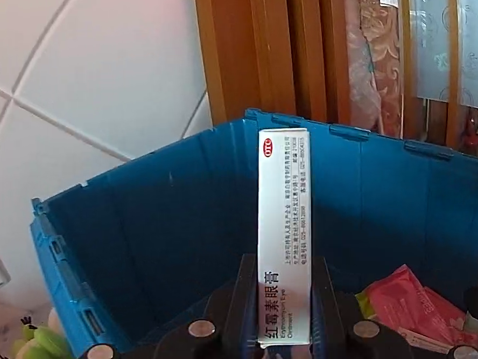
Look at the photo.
**Question:** Depth check: which is nearer the camera, the narrow white ointment box or the blue crate at (133, 248)?
**Answer:** narrow white ointment box

**Question:** How long is the narrow white ointment box please (millimeters)? No need to be exact.
**Answer:** 72

